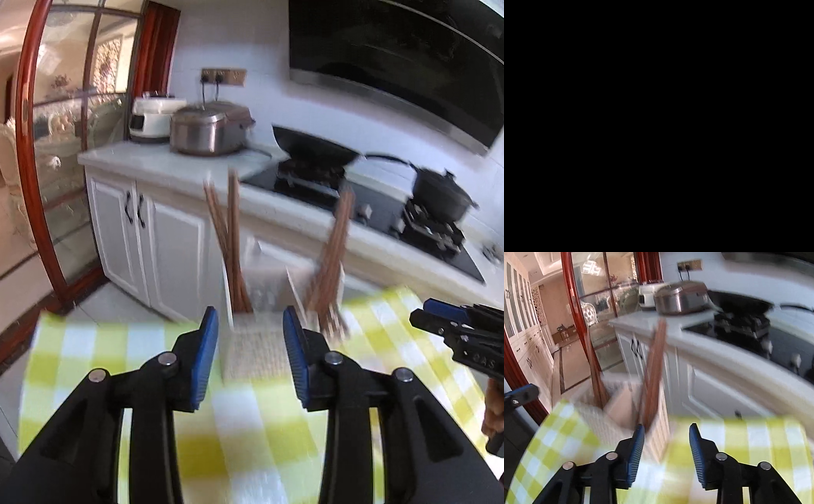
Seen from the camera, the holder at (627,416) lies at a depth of 26.8 cm.
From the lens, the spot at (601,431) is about 25.4 cm away.
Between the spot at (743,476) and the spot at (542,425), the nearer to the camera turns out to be the spot at (743,476).
